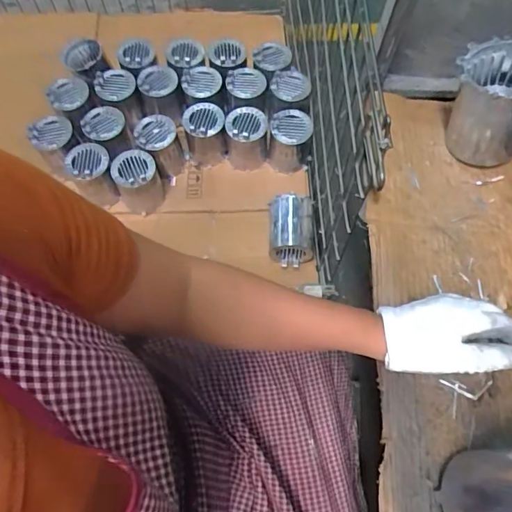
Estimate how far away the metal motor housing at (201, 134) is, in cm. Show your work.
Endpoints: (204, 102), (204, 166)
True span ≈ 14.3 cm
Span in pixels = 166 - 102 = 64 px
Focal length ≈ 450 px
Depth = focal length * true span / span in pixels = 450 * 14.3 / 64 = 100.5 cm
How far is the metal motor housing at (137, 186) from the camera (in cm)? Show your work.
Endpoints: (127, 150), (148, 214)
True span ≈ 14.2 cm
Span in pixels = sqrt((148 - 127)^2 + (214 - 150)^2) = 67 px
Depth = focal length * true span / span in pixels = 450 * 14.2 / 67 = 95.4 cm
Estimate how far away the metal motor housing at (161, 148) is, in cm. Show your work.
Endpoints: (142, 118), (183, 171)
True span ≈ 14.6 cm
Span in pixels = sqrt((183 - 142)^2 + (171 - 118)^2) = 67 px
Depth = focal length * true span / span in pixels = 450 * 14.6 / 67 = 98.1 cm
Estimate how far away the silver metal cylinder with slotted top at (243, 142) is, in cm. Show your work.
Endpoints: (246, 106), (246, 170)
True span ≈ 14.1 cm
Span in pixels = 170 - 106 = 64 px
Depth = focal length * true span / span in pixels = 450 * 14.1 / 64 = 99.1 cm
